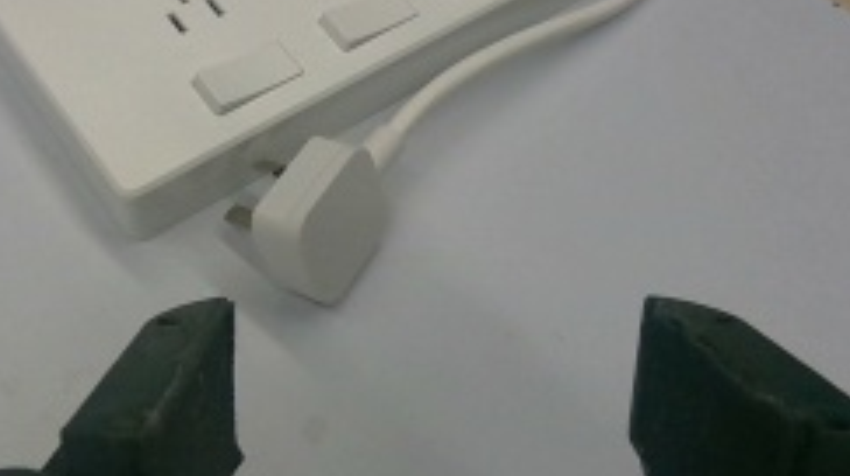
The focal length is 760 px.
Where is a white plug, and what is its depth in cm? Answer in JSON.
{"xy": [320, 218], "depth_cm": 19.2}
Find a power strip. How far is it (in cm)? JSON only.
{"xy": [211, 33], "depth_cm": 21.8}
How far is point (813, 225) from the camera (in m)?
0.257
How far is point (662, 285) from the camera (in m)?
0.238
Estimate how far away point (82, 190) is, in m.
0.219
